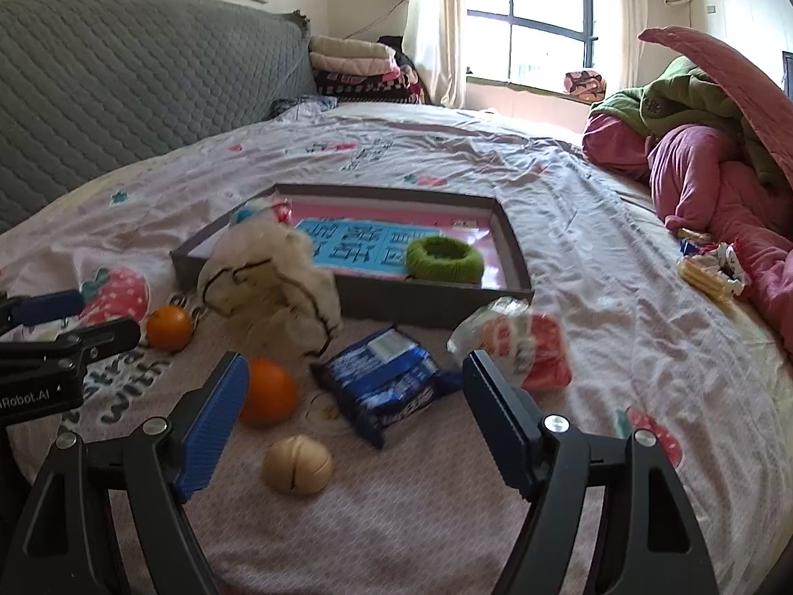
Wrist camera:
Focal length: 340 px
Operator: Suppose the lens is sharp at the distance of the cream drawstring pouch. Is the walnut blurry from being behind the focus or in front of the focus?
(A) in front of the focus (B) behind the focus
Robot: A
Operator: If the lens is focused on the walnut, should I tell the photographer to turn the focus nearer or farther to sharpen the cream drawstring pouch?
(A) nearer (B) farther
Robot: B
